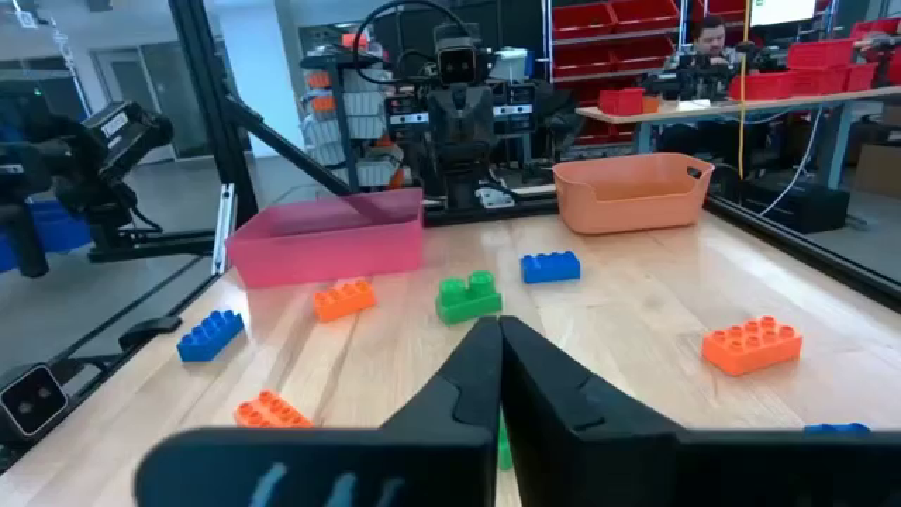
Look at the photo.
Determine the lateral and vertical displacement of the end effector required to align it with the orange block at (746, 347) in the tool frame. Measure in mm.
207 millimeters to the right, 126 millimeters down
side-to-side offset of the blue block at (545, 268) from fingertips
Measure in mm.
91 millimeters to the right
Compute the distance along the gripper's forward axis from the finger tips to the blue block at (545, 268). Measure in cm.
Approximately 37.2 centimeters
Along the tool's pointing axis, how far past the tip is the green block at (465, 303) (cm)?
Approximately 30.7 centimeters
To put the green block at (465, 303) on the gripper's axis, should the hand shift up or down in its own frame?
Down
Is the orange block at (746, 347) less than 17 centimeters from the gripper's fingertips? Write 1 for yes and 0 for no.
0
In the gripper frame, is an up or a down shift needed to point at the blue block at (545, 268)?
Down
